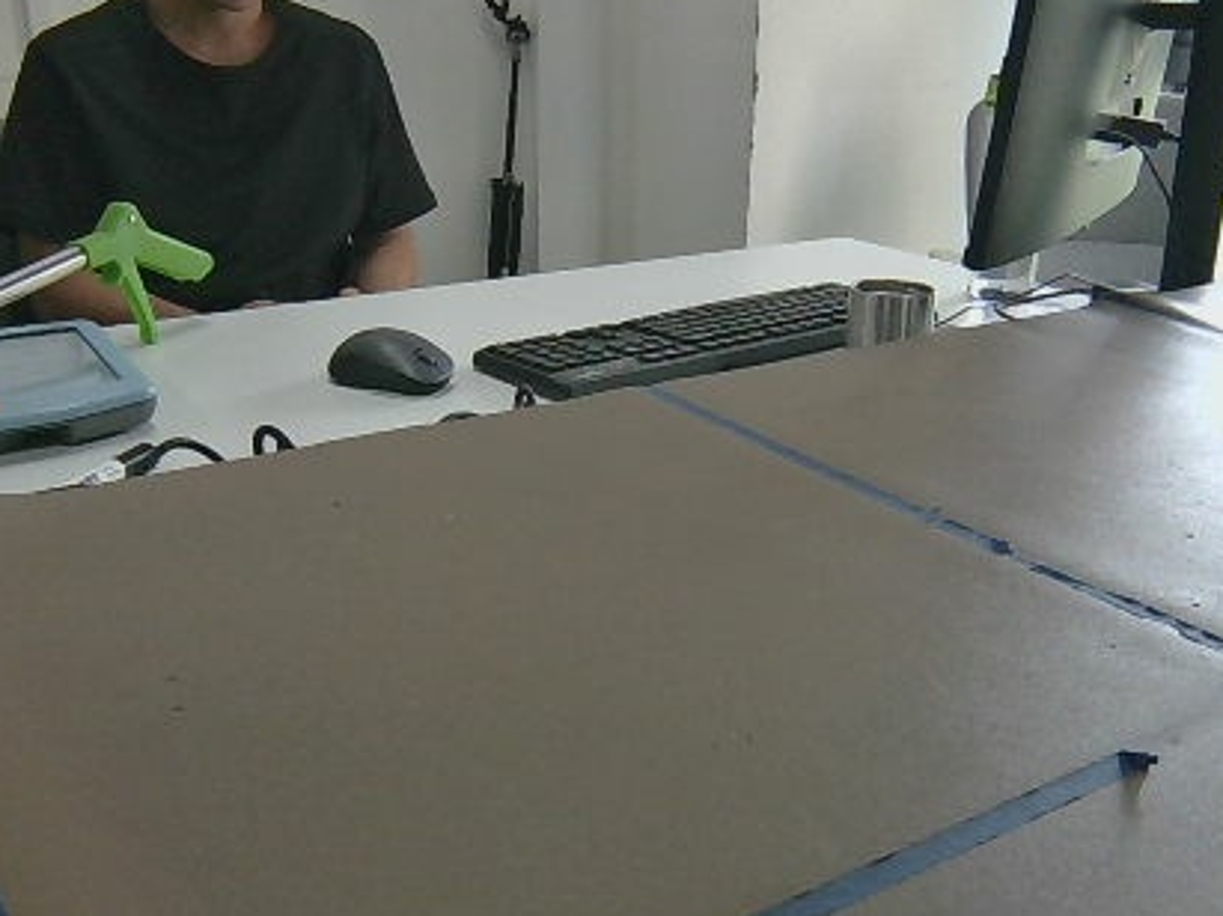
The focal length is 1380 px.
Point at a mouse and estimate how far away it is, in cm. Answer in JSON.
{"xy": [391, 361], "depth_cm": 109.0}
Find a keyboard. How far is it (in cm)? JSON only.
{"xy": [742, 331], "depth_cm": 121.6}
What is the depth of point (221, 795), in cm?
39.6
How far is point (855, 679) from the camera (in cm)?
46.7
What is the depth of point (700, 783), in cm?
40.7
